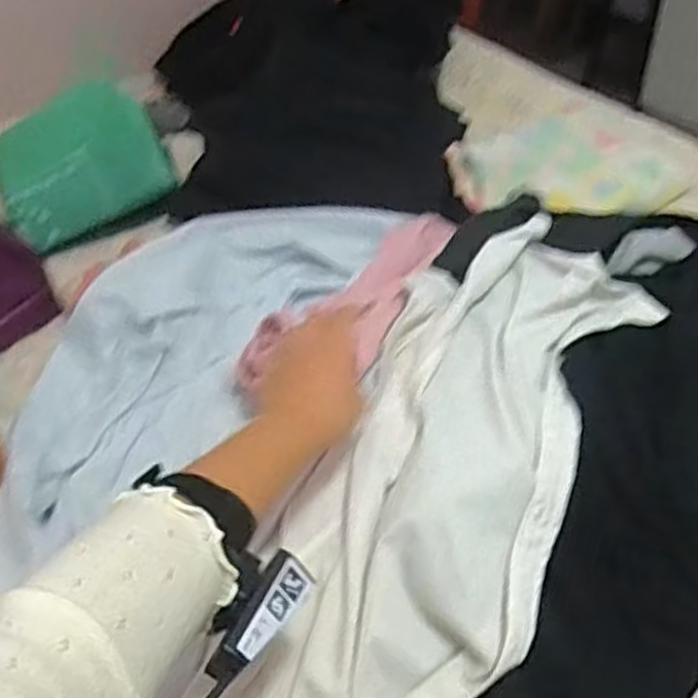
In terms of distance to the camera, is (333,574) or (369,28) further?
(369,28)

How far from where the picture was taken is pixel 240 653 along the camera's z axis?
0.39 meters

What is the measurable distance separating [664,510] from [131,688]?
14.60 inches

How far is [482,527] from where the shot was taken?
0.49 metres

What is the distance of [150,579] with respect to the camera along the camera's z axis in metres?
0.35

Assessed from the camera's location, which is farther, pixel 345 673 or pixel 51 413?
pixel 51 413

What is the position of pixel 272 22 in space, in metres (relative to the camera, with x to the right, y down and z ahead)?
(-0.104, -0.448, 1.055)

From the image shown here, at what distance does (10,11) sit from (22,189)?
305mm

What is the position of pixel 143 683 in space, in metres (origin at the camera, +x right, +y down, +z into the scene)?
(-0.089, 0.145, 0.335)

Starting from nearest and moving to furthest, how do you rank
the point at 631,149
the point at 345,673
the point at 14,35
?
the point at 345,673, the point at 631,149, the point at 14,35

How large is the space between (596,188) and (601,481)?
0.50 m

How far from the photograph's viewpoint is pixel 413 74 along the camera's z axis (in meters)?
1.14

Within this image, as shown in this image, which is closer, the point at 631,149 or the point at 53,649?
the point at 53,649

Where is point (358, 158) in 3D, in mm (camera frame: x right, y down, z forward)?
(14, -264, 1056)

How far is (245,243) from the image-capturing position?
90.4cm

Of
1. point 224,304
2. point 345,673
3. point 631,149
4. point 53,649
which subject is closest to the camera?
point 53,649

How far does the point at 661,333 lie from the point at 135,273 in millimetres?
540

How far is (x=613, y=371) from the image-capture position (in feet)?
1.85

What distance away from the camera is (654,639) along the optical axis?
488 millimetres

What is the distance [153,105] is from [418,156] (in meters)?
0.41

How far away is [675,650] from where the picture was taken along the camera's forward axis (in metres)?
0.49

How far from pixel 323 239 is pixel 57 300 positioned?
0.31 meters

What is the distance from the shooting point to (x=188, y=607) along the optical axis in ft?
1.19
